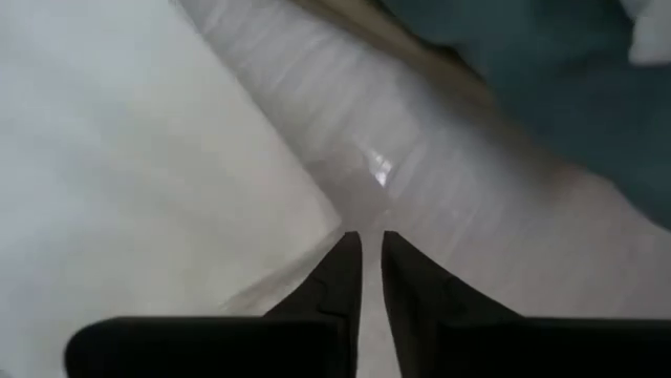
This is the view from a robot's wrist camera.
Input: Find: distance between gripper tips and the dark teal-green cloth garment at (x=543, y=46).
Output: 9.7 centimeters
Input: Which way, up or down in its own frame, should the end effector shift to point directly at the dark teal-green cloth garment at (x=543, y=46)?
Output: up
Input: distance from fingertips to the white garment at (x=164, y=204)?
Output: 9.7 centimeters
